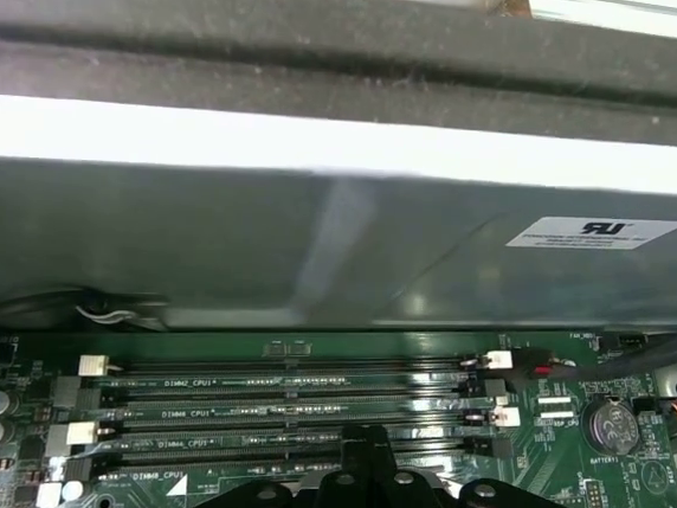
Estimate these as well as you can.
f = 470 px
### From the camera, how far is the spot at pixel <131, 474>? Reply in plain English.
I'd say 159 mm.

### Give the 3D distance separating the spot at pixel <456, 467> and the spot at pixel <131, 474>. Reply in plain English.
Just about 116 mm.

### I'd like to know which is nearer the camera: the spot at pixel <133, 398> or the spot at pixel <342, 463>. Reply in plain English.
The spot at pixel <342, 463> sits closer.

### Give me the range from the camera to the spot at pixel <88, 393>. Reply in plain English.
Somewhere near 146 mm.

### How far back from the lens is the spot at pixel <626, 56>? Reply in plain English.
46 mm or so.

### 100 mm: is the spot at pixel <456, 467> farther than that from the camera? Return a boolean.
true

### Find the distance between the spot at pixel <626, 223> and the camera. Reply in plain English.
About 86 mm.

